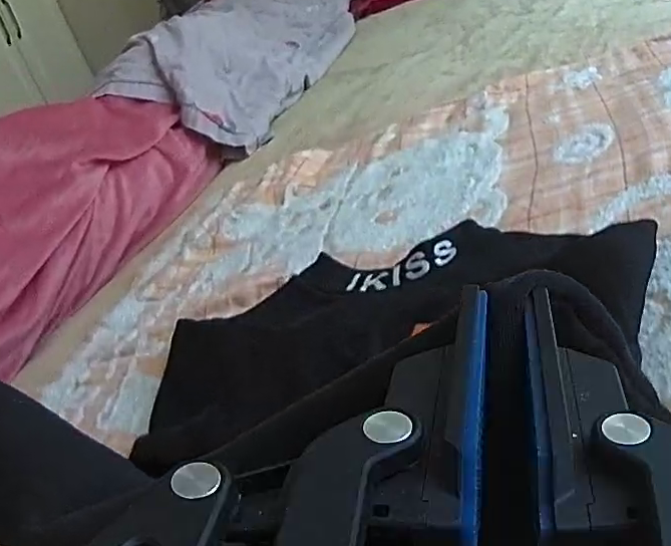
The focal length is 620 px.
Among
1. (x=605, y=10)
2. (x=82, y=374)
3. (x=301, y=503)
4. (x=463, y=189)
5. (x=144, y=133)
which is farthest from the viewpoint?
(x=144, y=133)

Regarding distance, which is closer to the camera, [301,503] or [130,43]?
[301,503]

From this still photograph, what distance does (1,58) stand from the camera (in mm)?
2445

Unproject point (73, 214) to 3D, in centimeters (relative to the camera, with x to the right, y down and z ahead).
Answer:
(-37.9, -6.5, 82.5)

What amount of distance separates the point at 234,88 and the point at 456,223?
730mm

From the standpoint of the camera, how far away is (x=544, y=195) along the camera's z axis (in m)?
0.481

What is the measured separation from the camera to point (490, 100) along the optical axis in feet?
2.266

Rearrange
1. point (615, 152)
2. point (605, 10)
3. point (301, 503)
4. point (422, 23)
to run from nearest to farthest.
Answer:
point (301, 503) < point (615, 152) < point (605, 10) < point (422, 23)

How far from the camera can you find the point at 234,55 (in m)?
1.187

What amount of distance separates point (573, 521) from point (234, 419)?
0.366m

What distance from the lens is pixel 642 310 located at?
0.314 m

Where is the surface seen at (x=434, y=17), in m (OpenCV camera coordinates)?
(0.204, -0.555, 1.253)

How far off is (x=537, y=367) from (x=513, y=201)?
1.406ft

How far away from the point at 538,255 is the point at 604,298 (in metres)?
0.085

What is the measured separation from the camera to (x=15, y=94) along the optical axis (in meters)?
2.533

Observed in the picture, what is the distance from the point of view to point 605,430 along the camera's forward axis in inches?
2.95

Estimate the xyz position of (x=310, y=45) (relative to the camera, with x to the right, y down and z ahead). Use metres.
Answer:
(-0.075, -0.532, 1.405)

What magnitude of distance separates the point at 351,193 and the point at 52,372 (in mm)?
432

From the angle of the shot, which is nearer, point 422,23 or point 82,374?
point 82,374

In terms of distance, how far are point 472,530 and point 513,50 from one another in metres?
0.870

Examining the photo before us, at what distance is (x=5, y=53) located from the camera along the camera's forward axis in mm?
2464

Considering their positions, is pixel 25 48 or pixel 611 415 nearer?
pixel 611 415

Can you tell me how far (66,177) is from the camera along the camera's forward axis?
0.826 metres
